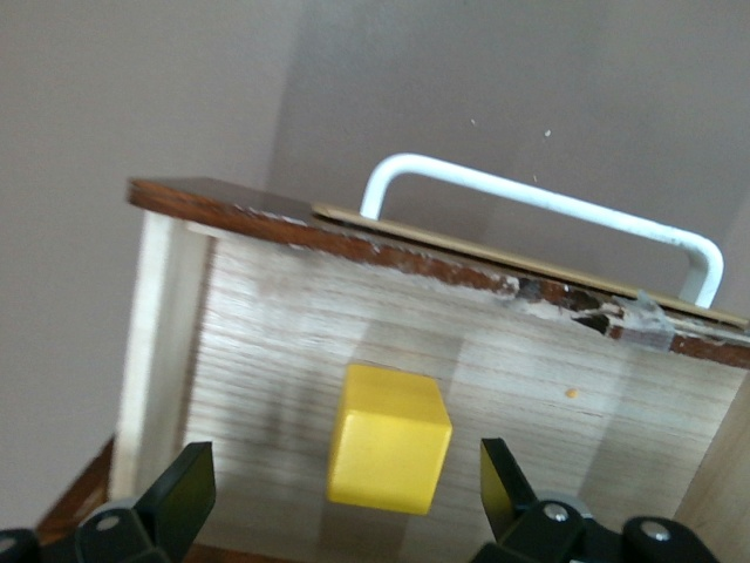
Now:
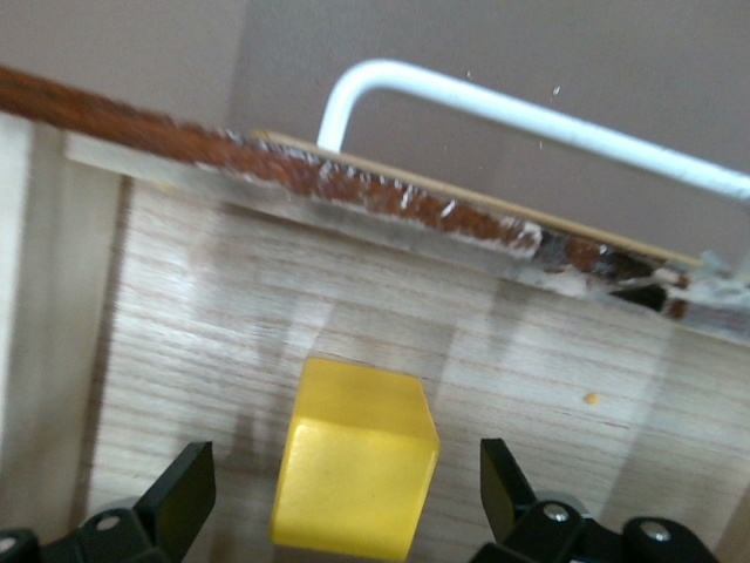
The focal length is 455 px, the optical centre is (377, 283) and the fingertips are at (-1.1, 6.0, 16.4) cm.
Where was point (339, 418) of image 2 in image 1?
[375, 409]
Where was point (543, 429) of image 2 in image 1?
[533, 418]
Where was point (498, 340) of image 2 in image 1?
[496, 349]
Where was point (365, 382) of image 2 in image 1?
[393, 383]
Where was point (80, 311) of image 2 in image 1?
[182, 332]
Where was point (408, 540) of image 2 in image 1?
[428, 499]
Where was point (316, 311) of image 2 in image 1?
[355, 328]
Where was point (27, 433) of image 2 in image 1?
[154, 422]
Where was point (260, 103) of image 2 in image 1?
[299, 150]
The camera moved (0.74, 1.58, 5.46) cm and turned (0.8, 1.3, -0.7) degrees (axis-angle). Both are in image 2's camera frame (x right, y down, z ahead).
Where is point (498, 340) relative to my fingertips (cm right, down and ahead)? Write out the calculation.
Match in image 1: (496, 349)
Lens distortion: small
Corrected for the turn = (496, 349) rotated by (-0.8, -1.3, 0.7) degrees = (484, 356)
Disparity in y = 356 - 340 = 16 px
Pixels from centre = 356 - 283 = 73 px
Depth = (focal length * move down - pixels from centre * move ahead) / disparity = (455 * 1.58 - 73 * 5.46) / 16 = (718.9 - 398.58) / 16 = 320.32 / 16 = 20.0 cm
Right of the camera = (x - centre x) * depth / focal length = (498 - 377) * 20.0 / 455 = 5.3 cm
Down from the camera = (y - centre y) * depth / focal length = (340 - 283) * 20.0 / 455 = 2.5 cm
Offset = (right, down, depth) - fingertips = (5.3, 2.5, 20.0) - (-1.1, 6.0, 16.4) = (6.4, -3.5, 3.6) cm
Between the fingers? no
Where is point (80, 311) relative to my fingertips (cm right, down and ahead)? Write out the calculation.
Match in image 1: (182, 332)
Lens distortion: small
Corrected for the turn = (182, 332) rotated by (-0.8, -1.3, 0.7) degrees = (169, 336)
Disparity in x = 169 - 80 = 89 px
Pixels from centre = 169 - 377 = -208 px
Depth = (focal length * move right - pixels from centre * move ahead) / disparity = (455 * 0.74 - (-208) * 5.46) / 89 = (336.7 - (-1135.68)) / 89 = 1472.38 / 89 = 16.5 cm
Right of the camera: about -10.9 cm
Down from the camera: about 1.0 cm
Offset = (right, down, depth) - fingertips = (-10.9, 1.0, 16.5) - (-1.1, 6.0, 16.4) = (-9.8, -5.0, 0.1) cm
Between the fingers? no
